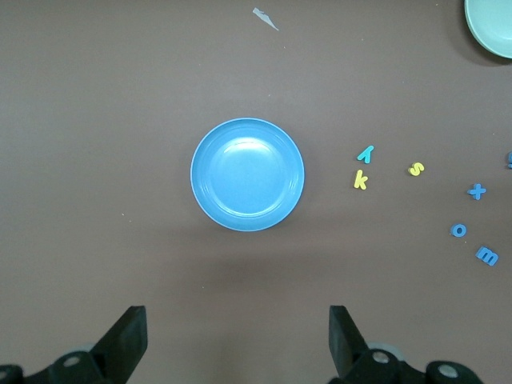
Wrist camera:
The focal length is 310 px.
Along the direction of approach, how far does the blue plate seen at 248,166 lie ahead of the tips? 39.8 centimetres
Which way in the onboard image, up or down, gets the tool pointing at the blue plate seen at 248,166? Up
